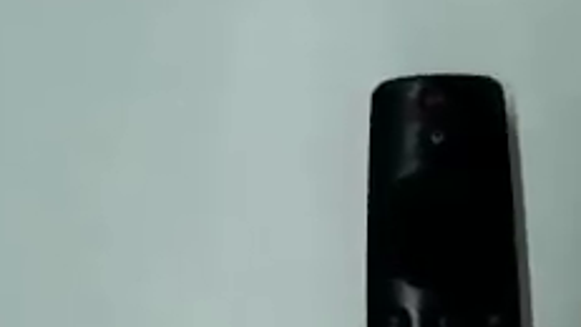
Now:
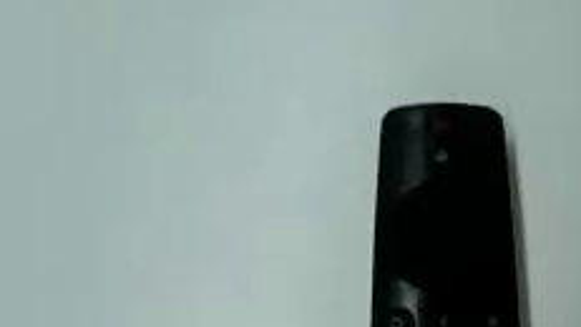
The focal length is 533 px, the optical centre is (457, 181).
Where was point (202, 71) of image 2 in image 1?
[341, 46]
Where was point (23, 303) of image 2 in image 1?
out of view
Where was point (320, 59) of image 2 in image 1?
[492, 28]
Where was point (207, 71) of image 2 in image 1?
[348, 45]
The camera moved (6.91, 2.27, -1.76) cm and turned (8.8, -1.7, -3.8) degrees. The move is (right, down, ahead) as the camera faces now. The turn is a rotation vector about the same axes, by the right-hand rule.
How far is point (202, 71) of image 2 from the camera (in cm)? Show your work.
Match in image 1: (341, 46)
Lens distortion: too large to triangulate
Estimated depth: about 18.7 cm
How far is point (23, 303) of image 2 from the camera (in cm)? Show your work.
Match in image 1: out of view, so can't triangulate
Estimated depth: about 13.9 cm
